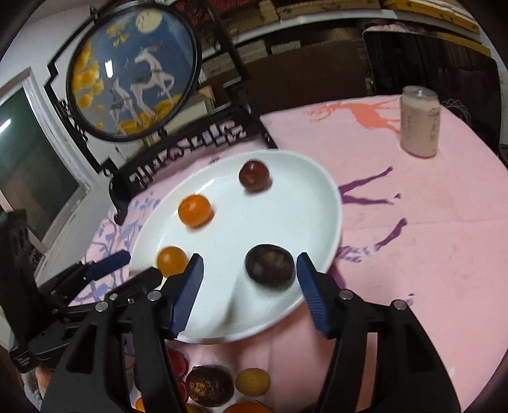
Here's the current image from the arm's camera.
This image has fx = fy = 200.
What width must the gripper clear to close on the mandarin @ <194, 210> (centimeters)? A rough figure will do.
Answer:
4 cm.
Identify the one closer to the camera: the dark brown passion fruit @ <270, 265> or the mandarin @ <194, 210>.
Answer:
The dark brown passion fruit.
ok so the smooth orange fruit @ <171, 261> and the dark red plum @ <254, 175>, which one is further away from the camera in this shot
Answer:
The dark red plum.
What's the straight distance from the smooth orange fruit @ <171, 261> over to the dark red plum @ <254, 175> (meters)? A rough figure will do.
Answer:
0.14 m.
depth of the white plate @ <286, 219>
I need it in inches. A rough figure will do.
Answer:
8 in.
